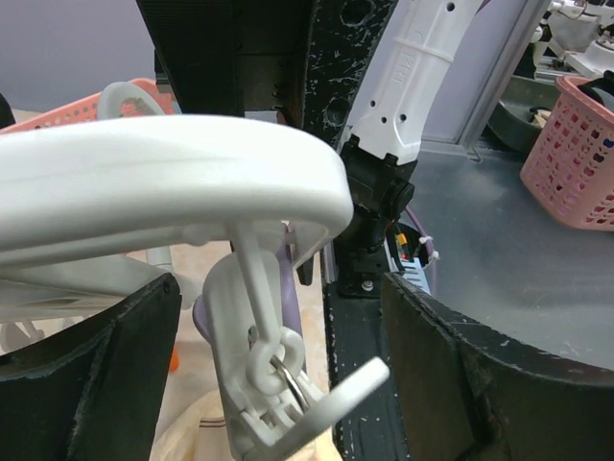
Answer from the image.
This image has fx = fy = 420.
- From where the camera stands, is the spot at (497, 168) or the spot at (210, 69) closer?
- The spot at (210, 69)
- Work out which of the spot at (481, 51) and the spot at (299, 57) is closer to the camera.
- The spot at (299, 57)
- If you measured straight from the spot at (497, 168) to the spot at (299, 57) with a ruler, what would you get?
- 0.741 m
- Looking at this photo, what's the depth of the spot at (430, 369)?
- 0.102 m
- Looking at this photo, is the spot at (450, 113) or the spot at (436, 24) farther from where the picture was taken?
- The spot at (450, 113)
